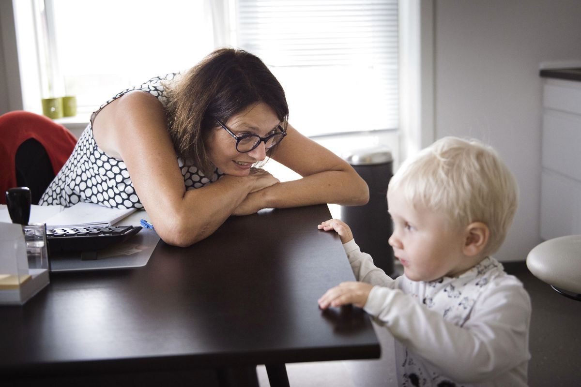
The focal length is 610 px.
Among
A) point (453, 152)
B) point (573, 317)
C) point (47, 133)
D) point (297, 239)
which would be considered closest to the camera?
point (453, 152)

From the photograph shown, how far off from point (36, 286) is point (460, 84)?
2756mm

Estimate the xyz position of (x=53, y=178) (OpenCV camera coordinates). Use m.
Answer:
(-0.84, -0.05, 2.16)

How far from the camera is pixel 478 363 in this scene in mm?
937

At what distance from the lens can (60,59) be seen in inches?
132

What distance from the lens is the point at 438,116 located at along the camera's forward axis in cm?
335

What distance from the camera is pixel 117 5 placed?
3311mm

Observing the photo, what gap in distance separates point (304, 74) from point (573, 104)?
1413mm

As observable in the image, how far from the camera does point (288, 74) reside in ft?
11.2

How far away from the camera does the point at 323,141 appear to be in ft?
11.5

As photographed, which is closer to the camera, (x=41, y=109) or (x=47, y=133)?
(x=47, y=133)

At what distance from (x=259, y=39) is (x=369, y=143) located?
2.84 ft

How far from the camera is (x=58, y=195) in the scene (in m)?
1.88

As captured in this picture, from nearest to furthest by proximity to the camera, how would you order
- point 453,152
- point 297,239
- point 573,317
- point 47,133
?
1. point 453,152
2. point 297,239
3. point 47,133
4. point 573,317

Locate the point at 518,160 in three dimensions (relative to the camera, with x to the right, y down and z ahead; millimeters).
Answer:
(1281, -186, 3416)

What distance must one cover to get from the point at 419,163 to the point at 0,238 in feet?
2.44

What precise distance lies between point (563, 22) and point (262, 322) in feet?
10.0

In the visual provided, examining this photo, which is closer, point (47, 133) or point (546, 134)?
point (47, 133)

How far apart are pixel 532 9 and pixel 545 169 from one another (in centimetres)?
87

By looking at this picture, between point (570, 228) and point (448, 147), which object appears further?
point (570, 228)

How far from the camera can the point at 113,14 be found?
10.9ft

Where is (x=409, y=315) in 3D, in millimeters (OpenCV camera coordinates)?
(188, 194, 963)

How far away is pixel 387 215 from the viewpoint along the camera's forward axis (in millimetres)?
3217
